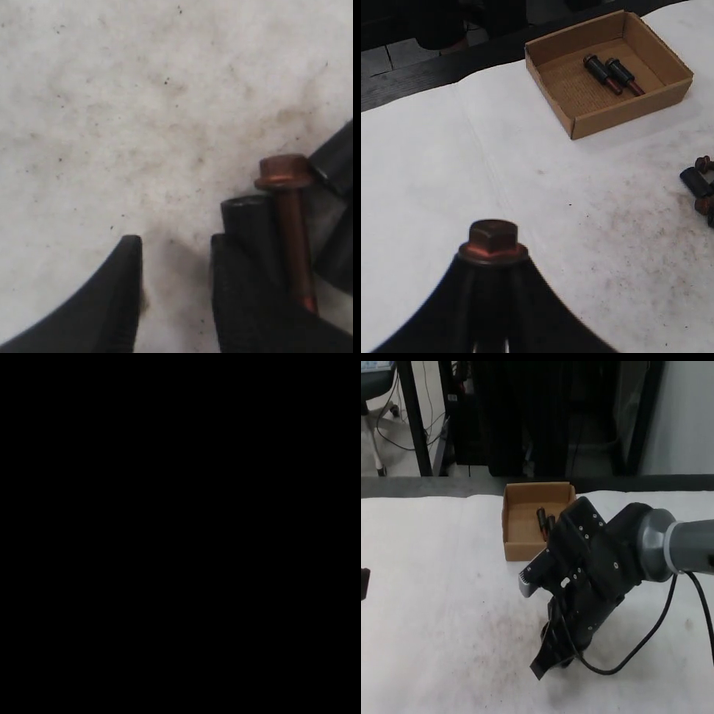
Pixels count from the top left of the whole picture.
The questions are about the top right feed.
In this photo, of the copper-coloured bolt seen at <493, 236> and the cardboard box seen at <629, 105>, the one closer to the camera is the copper-coloured bolt.
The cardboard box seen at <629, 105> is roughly 16.8 cm across.
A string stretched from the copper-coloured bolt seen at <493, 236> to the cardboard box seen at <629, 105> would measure 39.5 cm.
